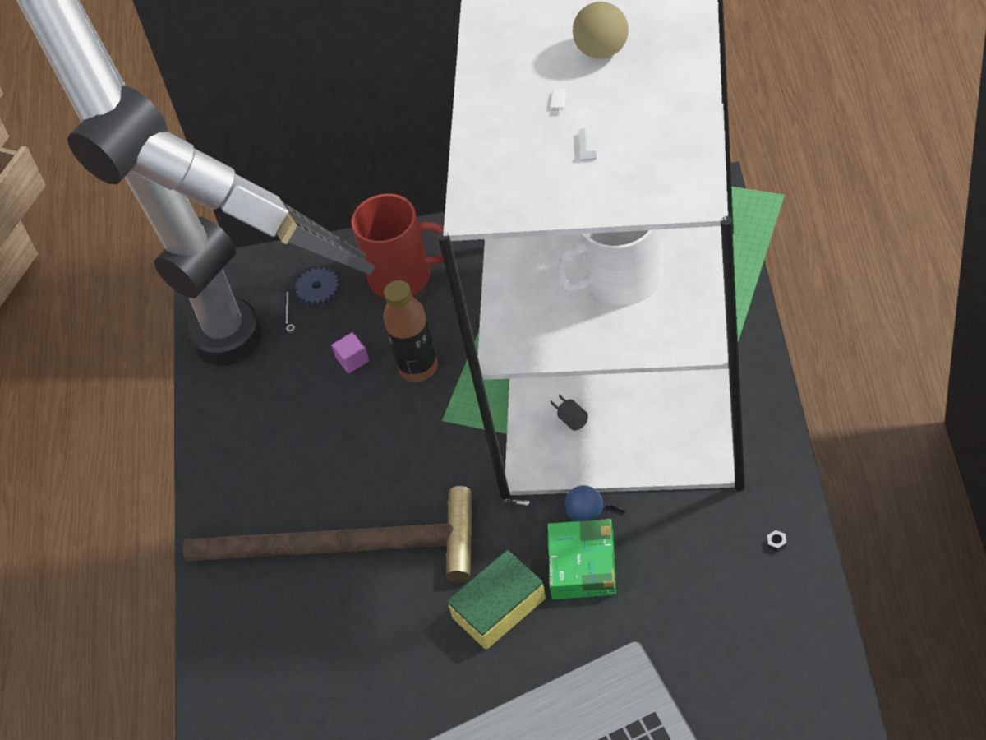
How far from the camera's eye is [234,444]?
2223 millimetres

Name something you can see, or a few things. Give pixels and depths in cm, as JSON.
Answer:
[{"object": "box", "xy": [581, 559], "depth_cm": 203.1}, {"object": "hex key", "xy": [584, 146], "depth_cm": 179.7}]

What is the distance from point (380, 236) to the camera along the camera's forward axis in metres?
2.332

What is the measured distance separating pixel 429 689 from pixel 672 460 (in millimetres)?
381

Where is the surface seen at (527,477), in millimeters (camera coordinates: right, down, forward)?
(40, 122, 2129)

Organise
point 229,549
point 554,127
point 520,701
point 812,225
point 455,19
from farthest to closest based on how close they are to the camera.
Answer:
point 812,225 → point 455,19 → point 229,549 → point 520,701 → point 554,127

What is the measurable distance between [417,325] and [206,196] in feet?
1.290

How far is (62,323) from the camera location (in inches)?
129.76

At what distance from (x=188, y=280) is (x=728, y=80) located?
155.4cm

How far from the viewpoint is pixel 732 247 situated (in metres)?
1.754

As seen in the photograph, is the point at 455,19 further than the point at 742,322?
Yes

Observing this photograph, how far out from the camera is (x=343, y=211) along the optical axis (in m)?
2.851

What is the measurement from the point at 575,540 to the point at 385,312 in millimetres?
353

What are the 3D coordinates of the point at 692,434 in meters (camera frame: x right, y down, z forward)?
(0.228, 0.074, 2.133)

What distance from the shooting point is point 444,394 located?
7.300ft

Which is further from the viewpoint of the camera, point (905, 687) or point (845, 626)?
point (905, 687)

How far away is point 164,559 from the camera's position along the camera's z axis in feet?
9.749

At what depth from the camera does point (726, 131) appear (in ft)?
7.095
